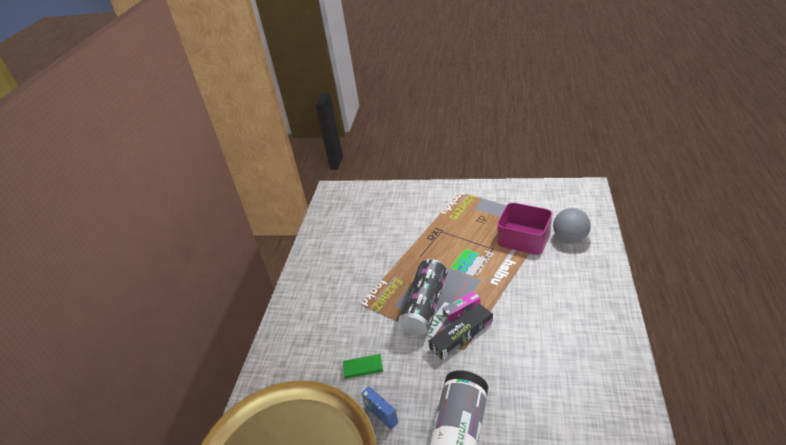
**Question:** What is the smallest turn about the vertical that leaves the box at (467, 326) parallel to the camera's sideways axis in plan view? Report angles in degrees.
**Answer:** 38

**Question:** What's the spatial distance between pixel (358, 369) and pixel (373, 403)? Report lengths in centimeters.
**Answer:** 8.9

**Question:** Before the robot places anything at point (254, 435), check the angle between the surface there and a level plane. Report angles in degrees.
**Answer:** 0

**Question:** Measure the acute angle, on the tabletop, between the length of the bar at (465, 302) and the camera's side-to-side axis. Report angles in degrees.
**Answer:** 31

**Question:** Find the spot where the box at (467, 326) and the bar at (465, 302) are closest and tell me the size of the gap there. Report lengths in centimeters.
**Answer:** 1.1

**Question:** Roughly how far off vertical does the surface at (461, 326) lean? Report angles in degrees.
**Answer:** 90

